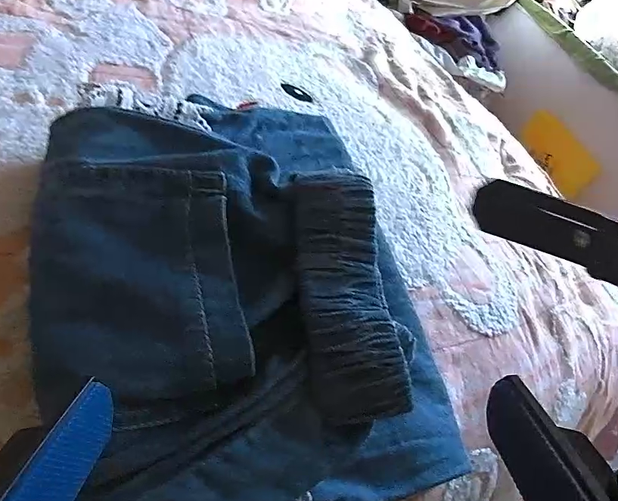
The picture puts the spot at pixel <57, 203> at a depth of 0.156 m.
The depth at the spot at pixel <190, 47> is 0.351 m.
The spot at pixel <230, 483> sits 0.125 m from the camera.
Comparing how far the spot at pixel <459, 35> and the spot at pixel <417, 441> are from the camera, the farther is the spot at pixel <459, 35>.
Going straight from the spot at pixel <402, 230> to the spot at pixel <57, 203> covers 0.226 m.
The nearer to the camera, of the spot at pixel <455, 40> and the spot at pixel <402, 230>, is the spot at pixel <402, 230>.
The vector from the spot at pixel <417, 441> to the spot at pixel <459, 35> has a length of 1.643 m.
